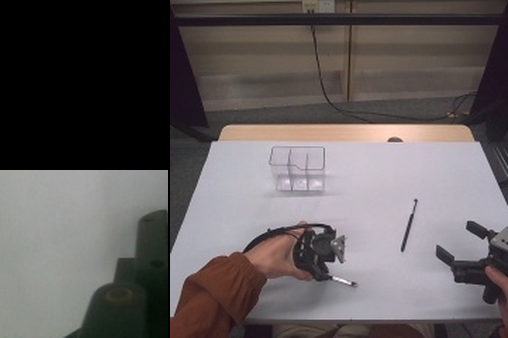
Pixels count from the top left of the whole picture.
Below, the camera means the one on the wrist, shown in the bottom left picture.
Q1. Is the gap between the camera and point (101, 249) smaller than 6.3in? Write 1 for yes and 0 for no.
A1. 1

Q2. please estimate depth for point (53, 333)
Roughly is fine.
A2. about 13cm

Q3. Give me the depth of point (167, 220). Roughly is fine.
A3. about 10cm

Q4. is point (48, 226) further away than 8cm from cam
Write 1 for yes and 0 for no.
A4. 1

